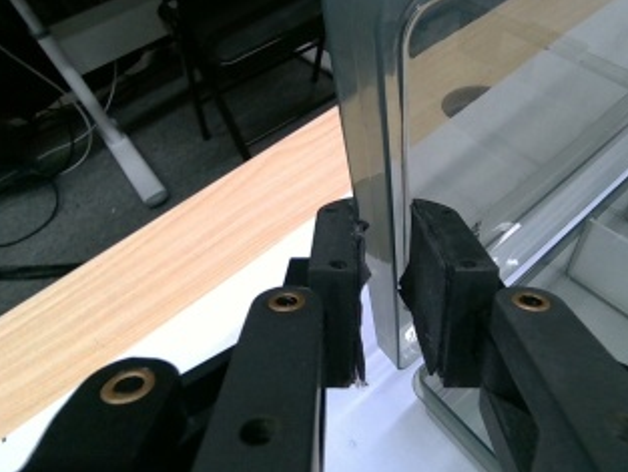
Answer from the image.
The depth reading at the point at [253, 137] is 1.47 meters.
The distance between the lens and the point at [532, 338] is 0.06 meters.
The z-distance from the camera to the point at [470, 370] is 0.08 meters.
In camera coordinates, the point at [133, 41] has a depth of 1.41 meters.
